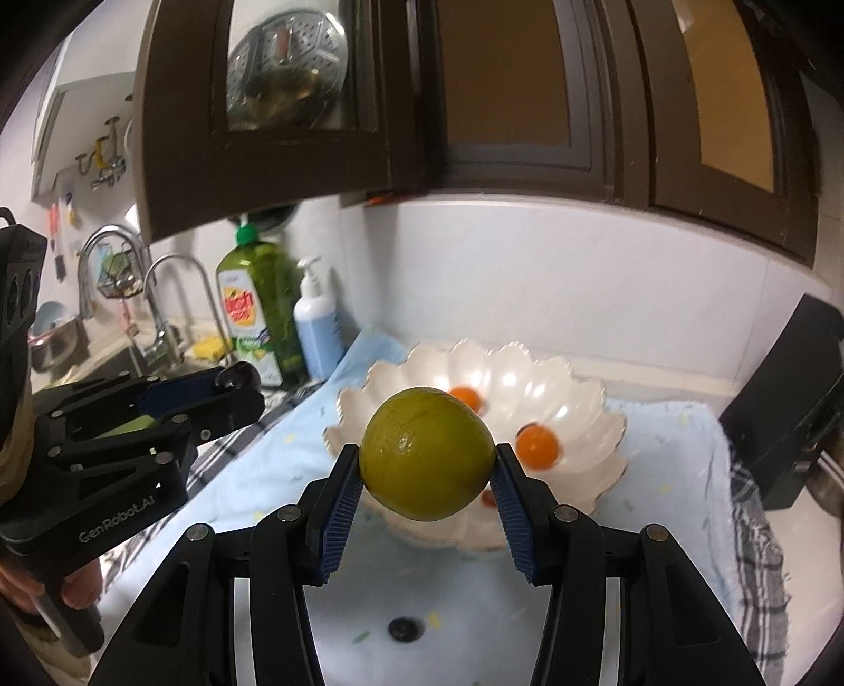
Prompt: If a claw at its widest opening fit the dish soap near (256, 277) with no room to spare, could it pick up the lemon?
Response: yes

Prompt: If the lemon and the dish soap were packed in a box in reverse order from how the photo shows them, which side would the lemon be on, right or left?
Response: left

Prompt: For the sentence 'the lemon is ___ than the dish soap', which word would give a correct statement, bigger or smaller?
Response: smaller

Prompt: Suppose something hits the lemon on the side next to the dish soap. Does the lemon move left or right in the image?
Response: right

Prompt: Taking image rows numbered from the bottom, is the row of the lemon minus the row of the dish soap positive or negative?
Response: negative

